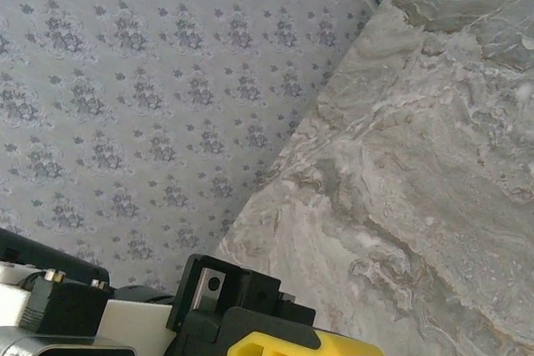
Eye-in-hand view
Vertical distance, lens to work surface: 36 centimeters.
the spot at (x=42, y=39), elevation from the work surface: 37 centimeters.
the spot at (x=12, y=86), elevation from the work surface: 37 centimeters.
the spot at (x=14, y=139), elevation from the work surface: 34 centimeters.
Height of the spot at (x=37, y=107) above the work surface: 33 centimeters.
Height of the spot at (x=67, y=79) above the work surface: 32 centimeters.
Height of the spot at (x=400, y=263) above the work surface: 0 centimeters.
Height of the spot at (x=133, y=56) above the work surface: 27 centimeters.
